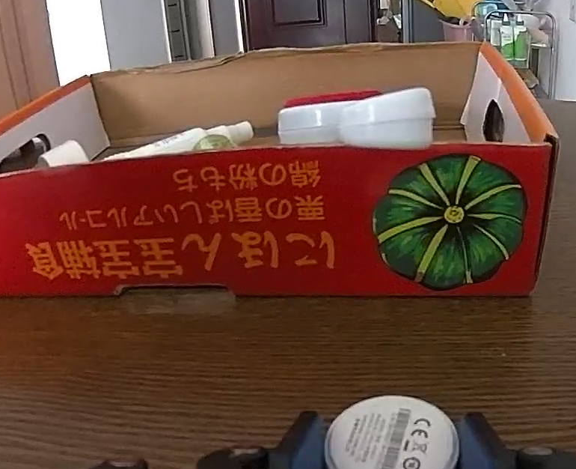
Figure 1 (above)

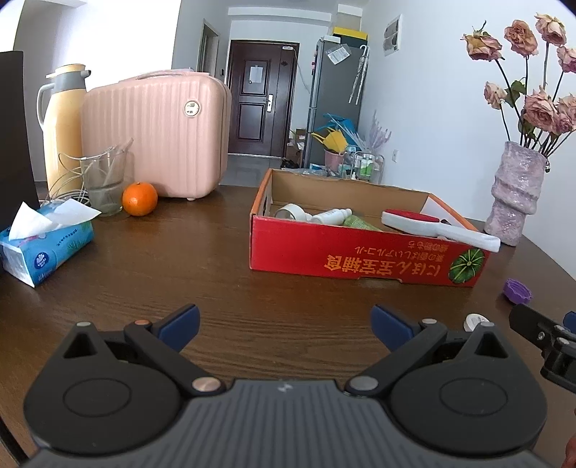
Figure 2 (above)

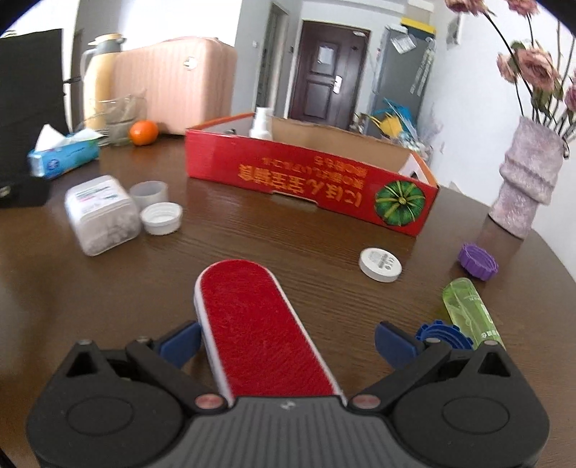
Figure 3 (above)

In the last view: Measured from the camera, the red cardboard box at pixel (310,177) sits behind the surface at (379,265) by seven centimetres.
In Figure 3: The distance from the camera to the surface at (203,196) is thirty-one centimetres.
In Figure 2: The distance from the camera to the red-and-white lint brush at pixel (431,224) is thirty-two centimetres.
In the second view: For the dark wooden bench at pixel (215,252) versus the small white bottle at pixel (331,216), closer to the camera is the dark wooden bench.
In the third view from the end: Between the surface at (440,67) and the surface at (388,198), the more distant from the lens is the surface at (440,67).
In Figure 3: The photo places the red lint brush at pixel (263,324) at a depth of thirteen centimetres.
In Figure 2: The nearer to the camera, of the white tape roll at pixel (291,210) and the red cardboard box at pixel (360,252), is the red cardboard box.
